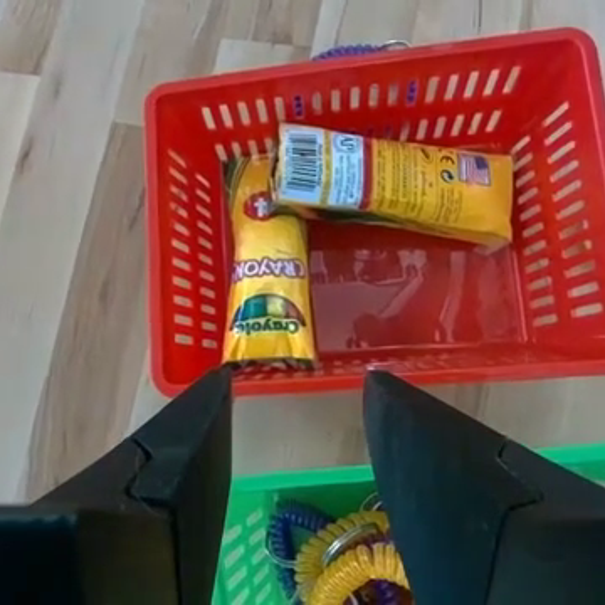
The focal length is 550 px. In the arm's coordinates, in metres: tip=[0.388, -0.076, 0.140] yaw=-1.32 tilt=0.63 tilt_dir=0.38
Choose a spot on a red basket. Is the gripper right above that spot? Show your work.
Red basket: pixel (578, 320)
Going straight down, the gripper lands at: (300, 432)
Offset right in the image ~ 0.095 m
Offset up in the image ~ 0.033 m
Image right, in the arm's axes = (cos(yaw), sin(yaw)) = (cos(-1.32), sin(-1.32)) = (0.248, -0.969)
Image up, in the arm's axes = (-sin(yaw), cos(yaw)) = (0.969, 0.248)
Move = offset right * image right + offset up * image up = 0.095 * (0.248, -0.969) + 0.033 * (0.969, 0.248) = (0.056, -0.084) m
Target = tip + move = (0.388, -0.076) + (0.056, -0.084) = (0.444, -0.160) m
Distance to move = sqrt(0.056**2 + (-0.084)**2) = 0.101 m
Lined up (within 0.02 m)? 0.101 >= 0.02, so no
